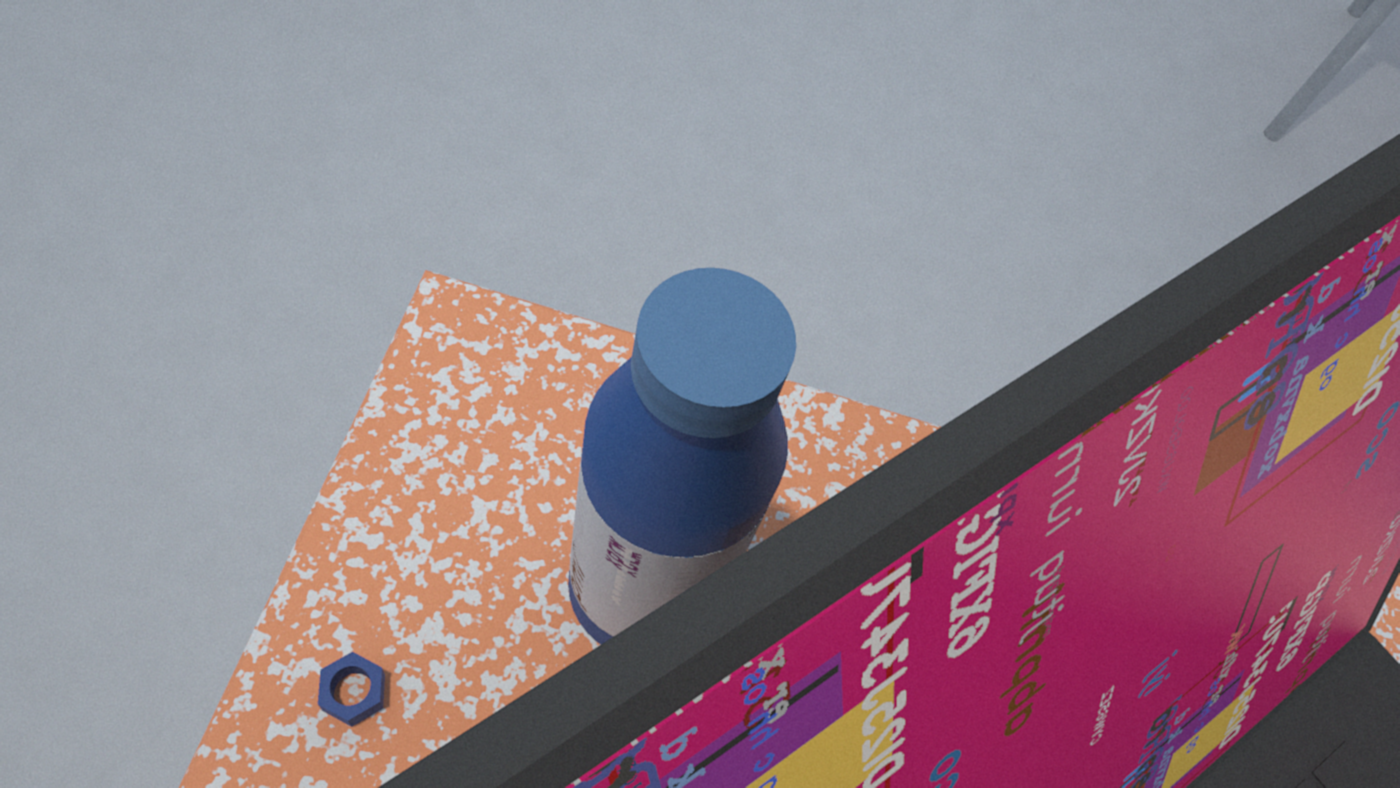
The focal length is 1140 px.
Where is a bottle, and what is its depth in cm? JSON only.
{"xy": [680, 447], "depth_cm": 22.2}
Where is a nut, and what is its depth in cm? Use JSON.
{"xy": [338, 674], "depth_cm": 30.8}
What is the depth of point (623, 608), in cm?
29.1
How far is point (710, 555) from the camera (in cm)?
25.4
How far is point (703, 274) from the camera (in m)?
0.22
